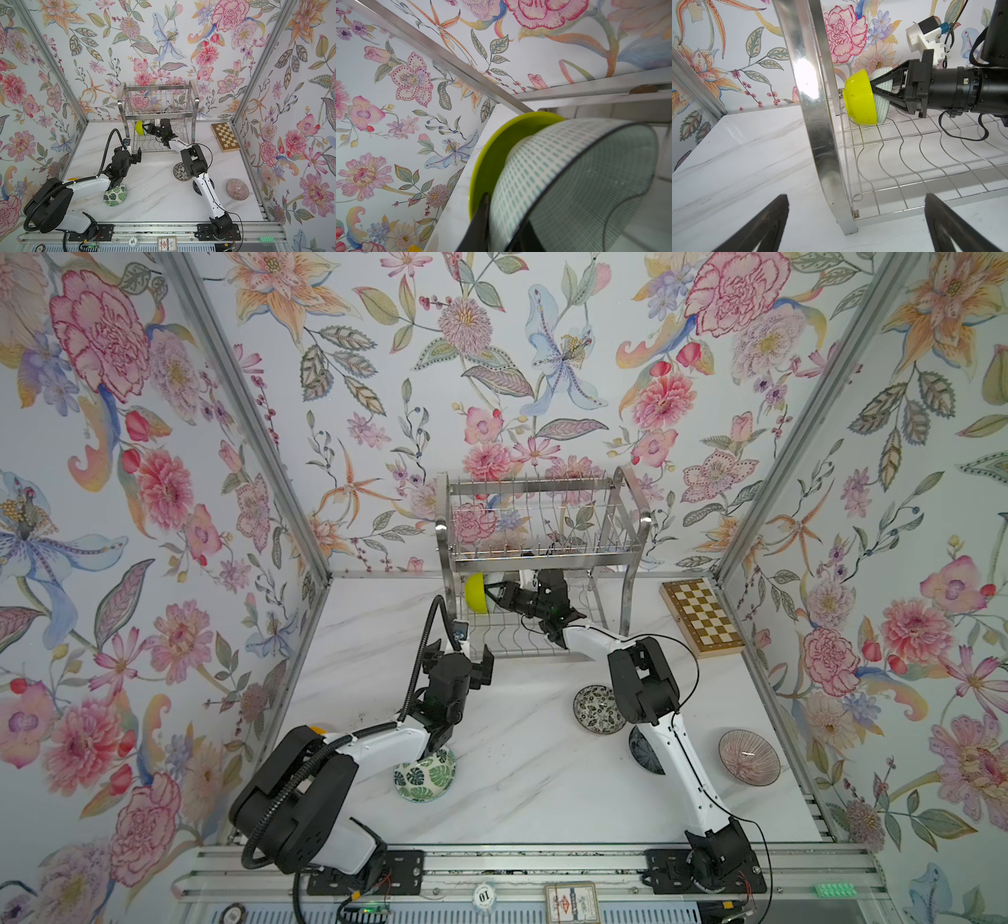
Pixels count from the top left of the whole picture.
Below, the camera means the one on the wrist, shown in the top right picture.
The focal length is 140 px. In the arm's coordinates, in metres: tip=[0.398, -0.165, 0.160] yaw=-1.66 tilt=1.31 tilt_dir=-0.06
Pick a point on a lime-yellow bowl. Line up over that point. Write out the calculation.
Lime-yellow bowl: at (858, 98)
Where the gripper would land: (865, 250)
Error right in the picture ~ 0.003 m
Error up in the picture ~ 0.178 m
Picture right, in the arm's axes = (cos(yaw), sin(yaw)) = (cos(-1.66), sin(-1.66)) = (-0.089, -0.996)
Picture up, in the arm's axes = (-sin(yaw), cos(yaw)) = (0.996, -0.089)
Move = error right * picture right + error up * picture up = 0.003 * (-0.089, -0.996) + 0.178 * (0.996, -0.089) = (0.177, -0.019) m
Target = tip + move = (0.398, -0.165) + (0.177, -0.019) = (0.575, -0.184) m
Length of the move = sqrt(0.177**2 + (-0.019)**2) = 0.178 m
Lined up to begin with (within 0.02 m)? 0.178 >= 0.02, so no
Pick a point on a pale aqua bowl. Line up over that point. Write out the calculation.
Pale aqua bowl: at (881, 106)
Where the gripper would land: (865, 250)
Error right in the picture ~ 0.044 m
Error up in the picture ~ 0.172 m
Picture right, in the arm's axes = (cos(yaw), sin(yaw)) = (cos(-1.66), sin(-1.66)) = (-0.089, -0.996)
Picture up, in the arm's axes = (-sin(yaw), cos(yaw)) = (0.996, -0.089)
Move = error right * picture right + error up * picture up = 0.044 * (-0.089, -0.996) + 0.172 * (0.996, -0.089) = (0.167, -0.059) m
Target = tip + move = (0.398, -0.165) + (0.167, -0.059) = (0.565, -0.224) m
Length of the move = sqrt(0.167**2 + (-0.059)**2) = 0.177 m
Lined up to begin with (within 0.02 m)? 0.177 >= 0.02, so no
